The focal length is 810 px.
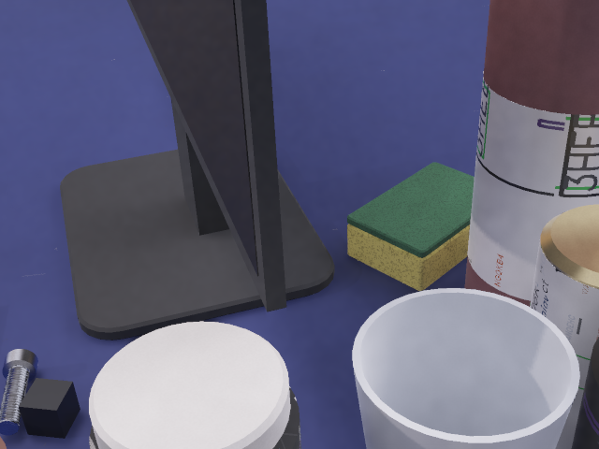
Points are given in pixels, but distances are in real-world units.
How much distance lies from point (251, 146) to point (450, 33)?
0.689m

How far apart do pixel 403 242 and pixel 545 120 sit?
0.147 meters

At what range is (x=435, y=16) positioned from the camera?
3.146 ft

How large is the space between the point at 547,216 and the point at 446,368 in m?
0.109

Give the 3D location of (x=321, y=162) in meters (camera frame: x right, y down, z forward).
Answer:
(0.018, -0.052, 0.673)

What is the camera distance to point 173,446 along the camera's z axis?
10.32 inches

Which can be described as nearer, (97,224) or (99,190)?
(97,224)

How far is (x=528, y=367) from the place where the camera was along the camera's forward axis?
336mm

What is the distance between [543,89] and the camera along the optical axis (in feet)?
1.255

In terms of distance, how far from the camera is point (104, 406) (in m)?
0.279

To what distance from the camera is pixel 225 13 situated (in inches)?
10.60

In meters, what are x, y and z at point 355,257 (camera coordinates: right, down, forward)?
(0.038, 0.023, 0.553)

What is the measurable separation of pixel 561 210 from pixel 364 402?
6.81 inches

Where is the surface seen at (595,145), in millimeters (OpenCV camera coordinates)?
(144, -38, 391)

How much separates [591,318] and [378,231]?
0.200 metres

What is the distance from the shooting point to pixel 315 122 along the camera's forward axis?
2.416 ft

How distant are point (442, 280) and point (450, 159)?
16.6cm

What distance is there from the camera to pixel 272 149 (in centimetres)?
27.5

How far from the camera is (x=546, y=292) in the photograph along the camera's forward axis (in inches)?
14.09
